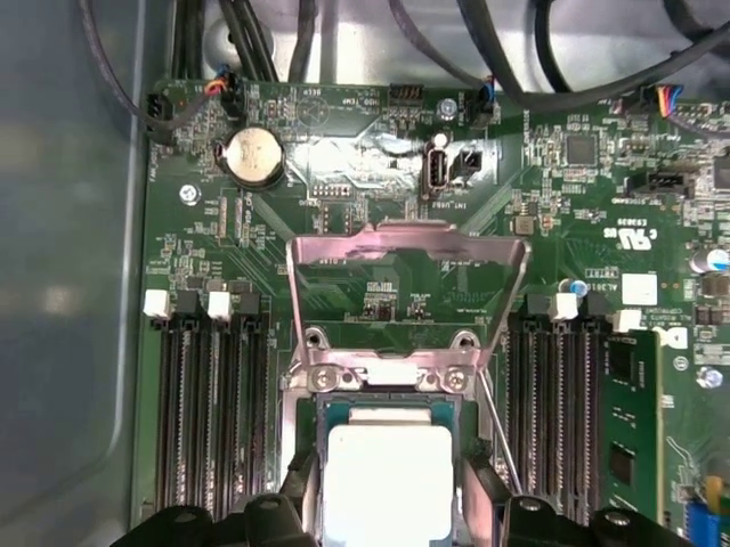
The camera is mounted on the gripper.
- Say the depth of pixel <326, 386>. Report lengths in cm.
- 15.8 cm.
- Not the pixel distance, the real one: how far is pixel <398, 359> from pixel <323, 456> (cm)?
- 4.2 cm.
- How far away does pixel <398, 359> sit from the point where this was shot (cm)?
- 15.9 cm.
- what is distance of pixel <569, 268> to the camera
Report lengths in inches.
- 6.7 in.
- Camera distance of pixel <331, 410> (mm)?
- 158 mm.
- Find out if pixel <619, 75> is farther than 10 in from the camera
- No.
